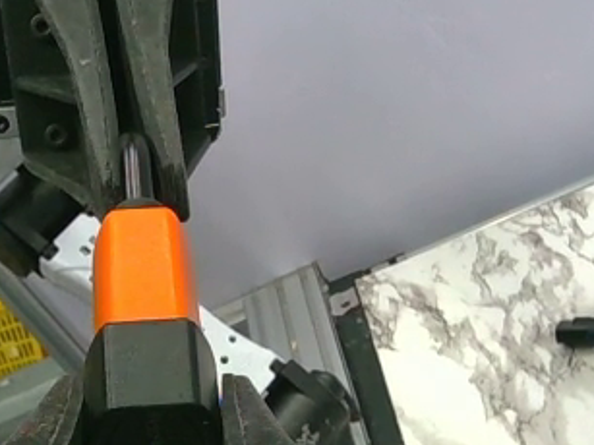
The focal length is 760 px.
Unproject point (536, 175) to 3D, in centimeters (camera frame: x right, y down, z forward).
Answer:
(25.0, -4.8, 85.1)

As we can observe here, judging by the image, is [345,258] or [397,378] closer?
[397,378]

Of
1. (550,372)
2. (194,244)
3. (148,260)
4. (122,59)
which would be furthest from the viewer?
(194,244)

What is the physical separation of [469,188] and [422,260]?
0.095 metres

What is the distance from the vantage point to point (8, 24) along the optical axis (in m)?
0.208

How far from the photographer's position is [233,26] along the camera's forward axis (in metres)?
0.702

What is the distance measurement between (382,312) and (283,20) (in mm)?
301

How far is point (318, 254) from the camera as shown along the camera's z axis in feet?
2.857

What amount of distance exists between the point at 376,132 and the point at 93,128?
64.4 cm

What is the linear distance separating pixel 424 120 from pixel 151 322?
694 millimetres

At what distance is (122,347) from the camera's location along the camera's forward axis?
120 millimetres

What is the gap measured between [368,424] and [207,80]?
1.705ft

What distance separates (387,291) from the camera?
0.804 metres

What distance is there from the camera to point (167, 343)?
0.121 meters

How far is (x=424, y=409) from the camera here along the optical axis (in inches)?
26.71

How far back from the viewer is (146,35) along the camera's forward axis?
17.5 cm

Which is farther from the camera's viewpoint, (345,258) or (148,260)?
(345,258)

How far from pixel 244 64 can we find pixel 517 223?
0.318 meters

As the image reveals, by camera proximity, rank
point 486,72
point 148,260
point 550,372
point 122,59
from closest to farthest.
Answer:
point 148,260, point 122,59, point 550,372, point 486,72

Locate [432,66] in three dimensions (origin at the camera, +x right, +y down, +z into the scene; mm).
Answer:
(125, -146, 759)

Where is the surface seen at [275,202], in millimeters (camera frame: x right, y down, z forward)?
(-25, -21, 819)

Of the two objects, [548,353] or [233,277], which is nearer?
[548,353]

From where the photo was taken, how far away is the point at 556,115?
812mm
